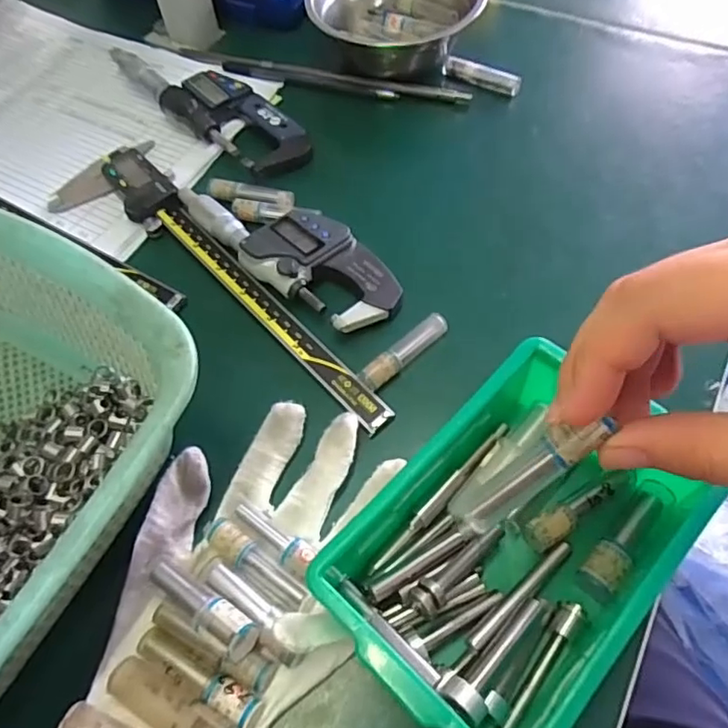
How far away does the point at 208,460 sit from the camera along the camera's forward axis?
11.58 inches

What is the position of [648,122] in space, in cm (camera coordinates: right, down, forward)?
(19.5, -16.5, 40.3)

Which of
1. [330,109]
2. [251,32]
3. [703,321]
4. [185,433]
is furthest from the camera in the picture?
[251,32]

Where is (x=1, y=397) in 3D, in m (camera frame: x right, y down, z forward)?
(-0.195, 0.018, 0.317)

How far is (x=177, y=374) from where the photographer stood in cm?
24.1

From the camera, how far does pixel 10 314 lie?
1.052 ft

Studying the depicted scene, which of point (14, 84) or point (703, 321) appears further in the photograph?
point (14, 84)

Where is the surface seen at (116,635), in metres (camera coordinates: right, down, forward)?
(-0.107, 0.118, 0.255)

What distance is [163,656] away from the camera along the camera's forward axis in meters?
0.243

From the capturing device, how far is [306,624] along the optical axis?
0.741 feet

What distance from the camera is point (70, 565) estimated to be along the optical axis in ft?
0.676

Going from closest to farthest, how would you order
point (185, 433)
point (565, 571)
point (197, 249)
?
point (565, 571), point (185, 433), point (197, 249)

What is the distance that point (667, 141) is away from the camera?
393 mm

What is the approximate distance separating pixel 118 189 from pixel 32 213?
59 mm

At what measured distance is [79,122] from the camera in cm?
43.5

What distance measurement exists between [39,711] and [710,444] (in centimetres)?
26.9

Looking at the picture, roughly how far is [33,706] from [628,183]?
422mm

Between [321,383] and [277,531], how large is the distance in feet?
0.261

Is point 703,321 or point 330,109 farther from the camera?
point 330,109

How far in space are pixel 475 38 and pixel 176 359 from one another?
40.1 cm

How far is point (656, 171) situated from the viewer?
381 mm

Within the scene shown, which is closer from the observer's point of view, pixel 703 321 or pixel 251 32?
pixel 703 321

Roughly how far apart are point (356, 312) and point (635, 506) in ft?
0.553
